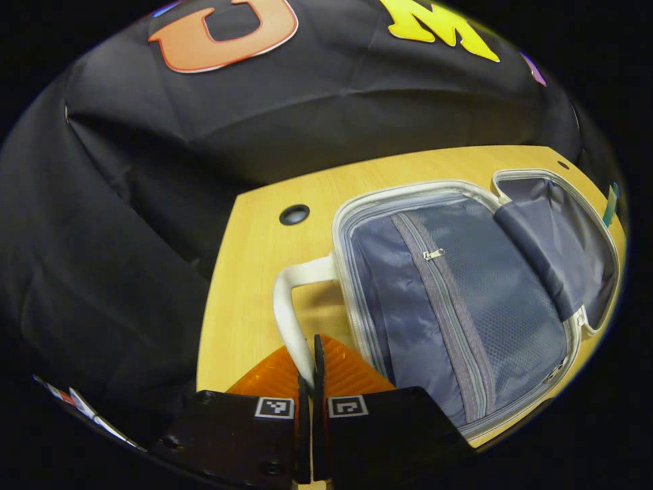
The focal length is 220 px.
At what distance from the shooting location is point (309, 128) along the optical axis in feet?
1.098

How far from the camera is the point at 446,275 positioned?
0.526 feet

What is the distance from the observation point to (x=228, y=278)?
9.98 inches

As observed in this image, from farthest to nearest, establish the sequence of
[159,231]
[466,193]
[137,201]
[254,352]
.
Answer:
[159,231]
[137,201]
[466,193]
[254,352]

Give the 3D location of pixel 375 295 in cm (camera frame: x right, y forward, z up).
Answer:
(4.0, 16.5, -4.6)

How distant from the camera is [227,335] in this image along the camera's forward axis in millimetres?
192

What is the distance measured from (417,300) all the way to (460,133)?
18.22 inches

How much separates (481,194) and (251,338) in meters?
0.308

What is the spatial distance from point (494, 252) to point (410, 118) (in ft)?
1.105

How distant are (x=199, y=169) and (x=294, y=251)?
0.958ft

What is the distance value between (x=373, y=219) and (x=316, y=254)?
0.280 feet

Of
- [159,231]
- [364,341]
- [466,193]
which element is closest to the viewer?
[364,341]

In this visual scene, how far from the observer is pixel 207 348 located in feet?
0.594

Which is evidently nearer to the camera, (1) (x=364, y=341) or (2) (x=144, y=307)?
(1) (x=364, y=341)

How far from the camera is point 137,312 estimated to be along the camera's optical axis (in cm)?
32.2

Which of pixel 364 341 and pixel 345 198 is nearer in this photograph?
pixel 364 341

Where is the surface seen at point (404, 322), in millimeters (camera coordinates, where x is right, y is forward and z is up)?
(59, 146, -66)

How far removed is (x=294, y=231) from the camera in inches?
11.64

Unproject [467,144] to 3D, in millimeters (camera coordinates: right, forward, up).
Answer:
(348, 387, 276)

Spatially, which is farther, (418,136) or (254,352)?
(418,136)

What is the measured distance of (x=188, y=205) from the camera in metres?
0.403

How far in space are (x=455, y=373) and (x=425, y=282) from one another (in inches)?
3.45

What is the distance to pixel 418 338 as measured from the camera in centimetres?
13.4
